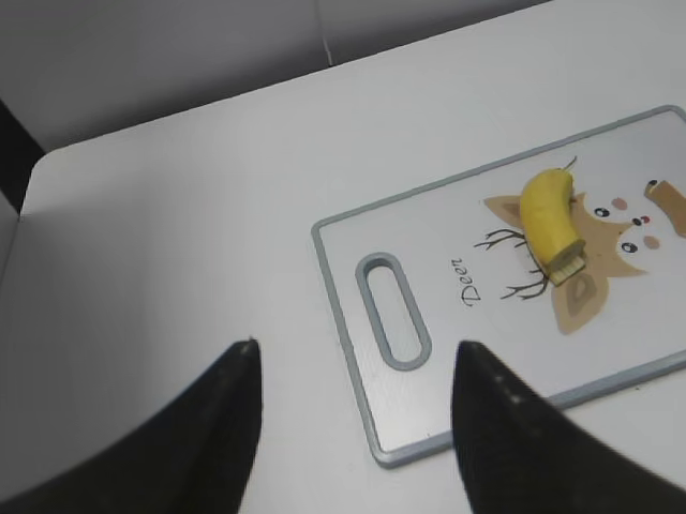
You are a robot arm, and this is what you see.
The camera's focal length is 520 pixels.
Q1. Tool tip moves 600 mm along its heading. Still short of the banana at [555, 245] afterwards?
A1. Nope

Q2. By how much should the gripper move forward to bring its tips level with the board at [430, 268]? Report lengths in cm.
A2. Estimated 30.0 cm.

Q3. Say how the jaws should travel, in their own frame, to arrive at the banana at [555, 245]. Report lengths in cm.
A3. Shift 15.3 cm right, 6.9 cm down and 27.0 cm forward.

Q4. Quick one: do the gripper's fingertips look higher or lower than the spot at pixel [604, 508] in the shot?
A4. In the shot, the gripper's fingertips appear higher than the spot at pixel [604, 508].

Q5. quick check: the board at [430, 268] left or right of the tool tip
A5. The board at [430, 268]? right.

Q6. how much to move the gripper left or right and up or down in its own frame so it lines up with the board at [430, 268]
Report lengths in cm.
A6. The sideways and vertical offset from the gripper's axis to the board at [430, 268] is 6.6 cm right and 10.1 cm down.

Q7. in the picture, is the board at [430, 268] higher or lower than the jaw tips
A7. The board at [430, 268] is higher in the picture.

